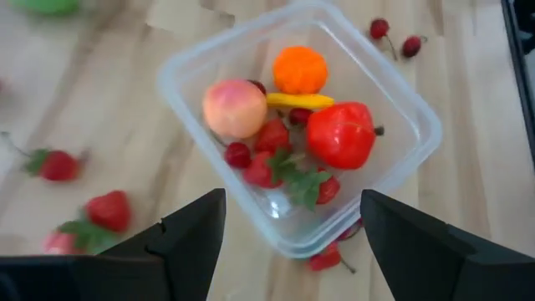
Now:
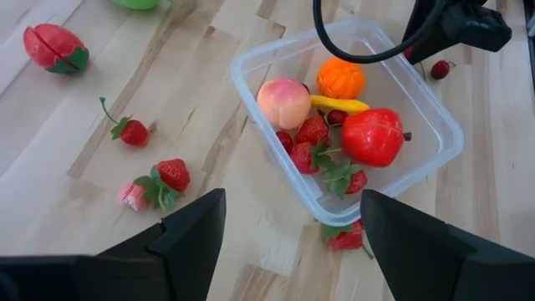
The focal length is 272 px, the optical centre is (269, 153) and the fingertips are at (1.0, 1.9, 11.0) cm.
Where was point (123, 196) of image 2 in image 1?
[45, 248]
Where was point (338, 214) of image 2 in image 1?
[302, 242]
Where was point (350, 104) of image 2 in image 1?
[313, 99]
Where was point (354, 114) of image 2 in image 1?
[318, 111]
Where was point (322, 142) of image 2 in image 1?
[283, 149]
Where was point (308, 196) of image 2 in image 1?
[269, 220]
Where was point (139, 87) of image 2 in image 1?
[63, 108]
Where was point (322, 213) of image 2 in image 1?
[283, 245]
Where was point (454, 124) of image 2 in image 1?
[430, 112]
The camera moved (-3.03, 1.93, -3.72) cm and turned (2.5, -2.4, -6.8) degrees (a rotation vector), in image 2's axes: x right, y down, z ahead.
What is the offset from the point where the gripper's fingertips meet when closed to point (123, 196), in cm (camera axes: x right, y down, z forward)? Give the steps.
In image 1: (45, 248)
Lens distortion: small
Without the rotation = (45, 248) rotated by (-2.5, 2.4, 6.8) degrees = (51, 232)
Shift in x = 51 − 123 = -72 px
Pixels from centre = 51 − 269 = -218 px
Depth = (focal length × move right − pixels from centre × move ahead) / shift = (272 × (-3.03) − (-218) × (-3.72)) / (-72) = (-824.16 − 810.96) / (-72) = -1635.12 / (-72) = 22.7 cm
Right of the camera ≈ -12.3 cm
Down from the camera ≈ 3.6 cm
Offset = (right, down, depth) − fingertips = (-12.3, 3.6, 22.7) − (1.0, 1.9, 11.0) = (-13.3, 1.7, 11.7) cm
Is that point where the fingertips would close? no
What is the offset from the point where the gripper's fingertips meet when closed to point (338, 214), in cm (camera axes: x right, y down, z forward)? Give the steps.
In image 1: (302, 242)
Lens distortion: small
Without the rotation = (302, 242) rotated by (-2.5, 2.4, 6.8) degrees = (302, 260)
Shift in y = 260 − 214 = 46 px
Pixels from centre = 260 − 153 = 107 px
Depth = (focal length × move down − pixels from centre × move ahead) / shift = (272 × 1.93 − 107 × (-3.72)) / 46 = (524.96 − (-398.04)) / 46 = 923 / 46 = 20.1 cm
Right of the camera = (x − centre x) × depth / focal length = (338 − 269) × 20.1 / 272 = 5.1 cm
Down from the camera = (y − centre y) × depth / focal length = (214 − 153) × 20.1 / 272 = 4.5 cm
Offset = (right, down, depth) − fingertips = (5.1, 4.5, 20.1) − (1.0, 1.9, 11.0) = (4.1, 2.6, 9.1) cm
Is that point where the fingertips would close? no
